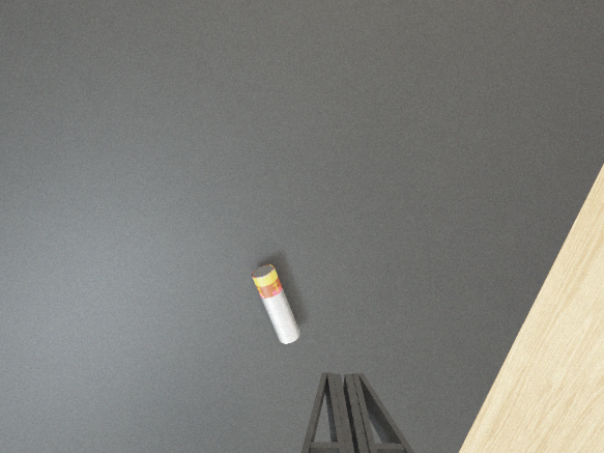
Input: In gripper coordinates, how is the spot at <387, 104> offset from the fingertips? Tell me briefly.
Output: 56mm right, 37mm up and 214mm forward.
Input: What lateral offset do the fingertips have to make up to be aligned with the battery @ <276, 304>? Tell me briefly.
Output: Approximately 18mm left.
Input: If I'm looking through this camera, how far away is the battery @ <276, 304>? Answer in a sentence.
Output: It's roughly 350mm from the lens.
